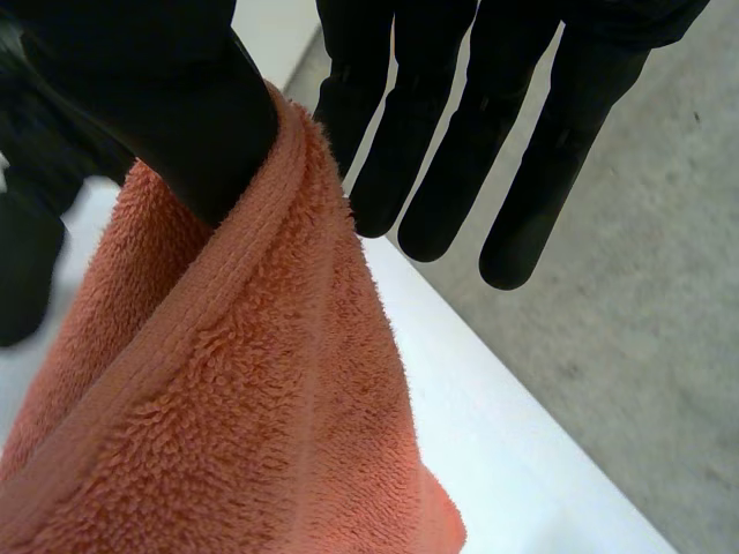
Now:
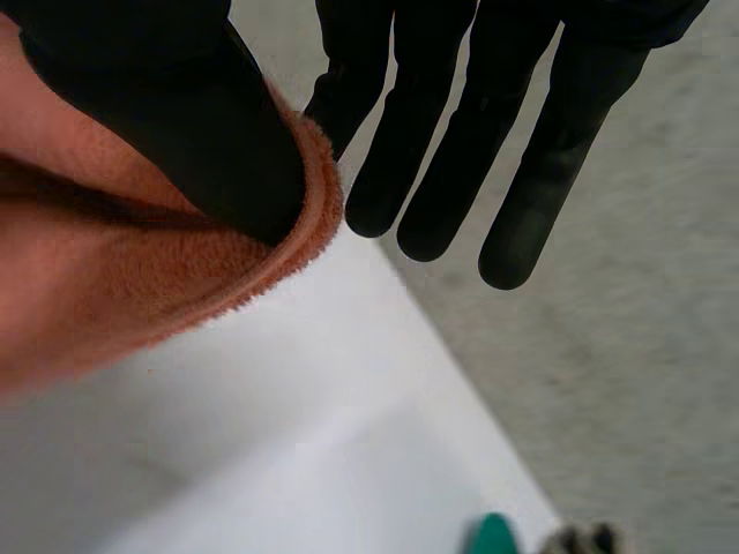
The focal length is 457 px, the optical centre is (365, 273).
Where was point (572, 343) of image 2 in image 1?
[723, 435]
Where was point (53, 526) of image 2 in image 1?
out of view
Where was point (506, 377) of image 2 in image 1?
[653, 477]
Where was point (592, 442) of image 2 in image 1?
out of view
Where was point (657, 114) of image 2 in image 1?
out of view
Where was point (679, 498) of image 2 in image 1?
out of view
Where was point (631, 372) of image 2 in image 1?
out of view
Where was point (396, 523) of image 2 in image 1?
out of view
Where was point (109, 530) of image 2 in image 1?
out of view
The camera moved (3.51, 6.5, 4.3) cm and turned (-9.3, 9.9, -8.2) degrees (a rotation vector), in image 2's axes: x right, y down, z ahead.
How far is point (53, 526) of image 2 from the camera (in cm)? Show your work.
In image 1: out of view, so can't triangulate
Depth ≈ 22.4 cm
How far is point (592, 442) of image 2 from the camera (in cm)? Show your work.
In image 1: out of view, so can't triangulate
Depth ≈ 63.1 cm
